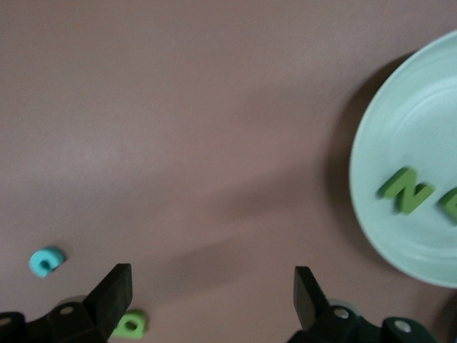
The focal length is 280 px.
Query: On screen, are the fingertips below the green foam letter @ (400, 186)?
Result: Yes.
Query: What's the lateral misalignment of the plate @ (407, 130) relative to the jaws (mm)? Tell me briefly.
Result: 152mm right.
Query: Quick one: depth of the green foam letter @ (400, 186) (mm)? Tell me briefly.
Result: Its depth is about 223mm.
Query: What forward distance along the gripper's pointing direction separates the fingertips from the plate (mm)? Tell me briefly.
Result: 65mm.
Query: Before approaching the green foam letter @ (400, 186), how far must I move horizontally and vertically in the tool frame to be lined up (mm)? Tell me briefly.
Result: The gripper should go 149mm right and 48mm up.
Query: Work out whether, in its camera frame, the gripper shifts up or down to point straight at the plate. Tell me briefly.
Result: Up in the wrist-cam view.
